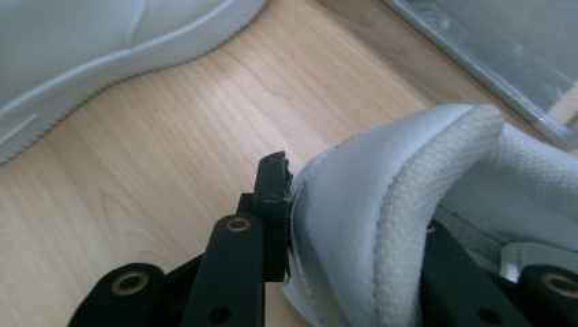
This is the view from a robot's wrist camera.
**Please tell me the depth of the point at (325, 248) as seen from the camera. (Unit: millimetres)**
77 millimetres

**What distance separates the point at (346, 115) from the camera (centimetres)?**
20.4 centimetres

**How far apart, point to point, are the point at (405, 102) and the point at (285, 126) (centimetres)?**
8.6 centimetres

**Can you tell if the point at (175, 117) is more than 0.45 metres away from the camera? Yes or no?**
no

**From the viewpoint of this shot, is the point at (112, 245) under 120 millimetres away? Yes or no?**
no

